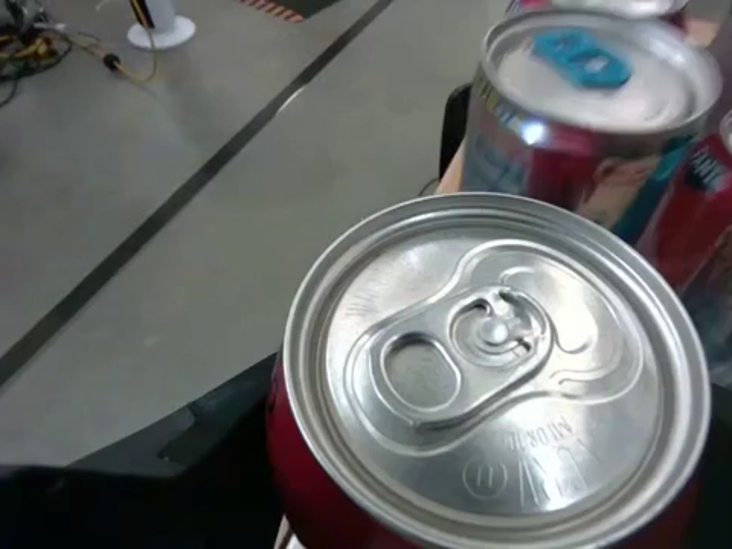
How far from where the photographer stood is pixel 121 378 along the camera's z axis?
51.25 inches

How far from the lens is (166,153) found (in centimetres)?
185.1

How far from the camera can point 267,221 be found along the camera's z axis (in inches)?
63.33

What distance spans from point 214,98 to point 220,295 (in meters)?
0.998

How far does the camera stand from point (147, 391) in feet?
4.182

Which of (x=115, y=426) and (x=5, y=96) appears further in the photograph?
(x=5, y=96)

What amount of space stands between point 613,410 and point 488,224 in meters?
0.038

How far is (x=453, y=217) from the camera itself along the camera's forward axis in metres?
0.090

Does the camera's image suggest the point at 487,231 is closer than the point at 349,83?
Yes

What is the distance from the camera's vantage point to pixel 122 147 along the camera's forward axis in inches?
74.33

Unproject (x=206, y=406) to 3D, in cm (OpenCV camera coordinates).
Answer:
(-2.3, 2.0, 7.5)

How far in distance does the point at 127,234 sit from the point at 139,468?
1715 millimetres

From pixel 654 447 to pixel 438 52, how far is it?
7.772 ft

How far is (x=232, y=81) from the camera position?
2.127 m

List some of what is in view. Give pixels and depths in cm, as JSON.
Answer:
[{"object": "red can", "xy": [496, 360], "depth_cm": 7.4}]

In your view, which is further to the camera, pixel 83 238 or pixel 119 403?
pixel 83 238

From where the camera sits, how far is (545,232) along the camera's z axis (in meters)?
0.086

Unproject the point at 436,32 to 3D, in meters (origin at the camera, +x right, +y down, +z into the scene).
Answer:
(0.336, -1.131, 2.291)
